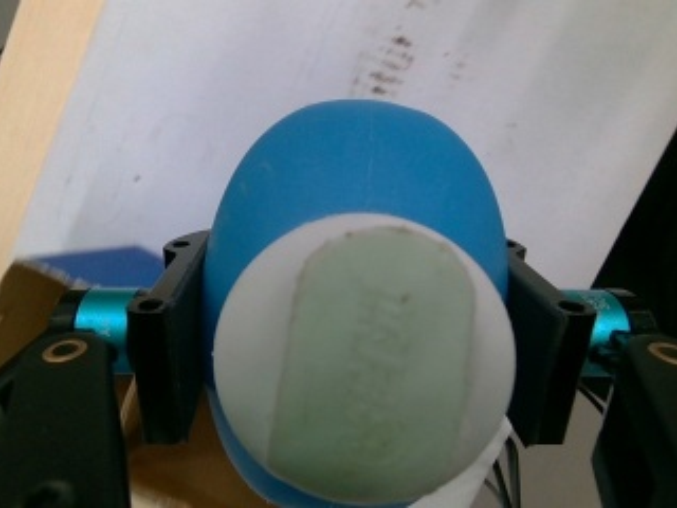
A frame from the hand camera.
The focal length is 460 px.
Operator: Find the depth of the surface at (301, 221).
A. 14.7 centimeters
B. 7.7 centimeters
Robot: B
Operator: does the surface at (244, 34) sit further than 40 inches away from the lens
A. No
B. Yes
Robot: A
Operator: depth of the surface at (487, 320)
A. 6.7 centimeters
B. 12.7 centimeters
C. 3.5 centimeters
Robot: A
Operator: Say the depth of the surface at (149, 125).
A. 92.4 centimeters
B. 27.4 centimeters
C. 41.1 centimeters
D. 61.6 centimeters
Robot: C
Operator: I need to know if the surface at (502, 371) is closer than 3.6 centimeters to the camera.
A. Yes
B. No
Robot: B
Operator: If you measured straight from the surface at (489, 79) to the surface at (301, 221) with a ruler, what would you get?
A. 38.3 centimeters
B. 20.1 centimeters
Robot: A
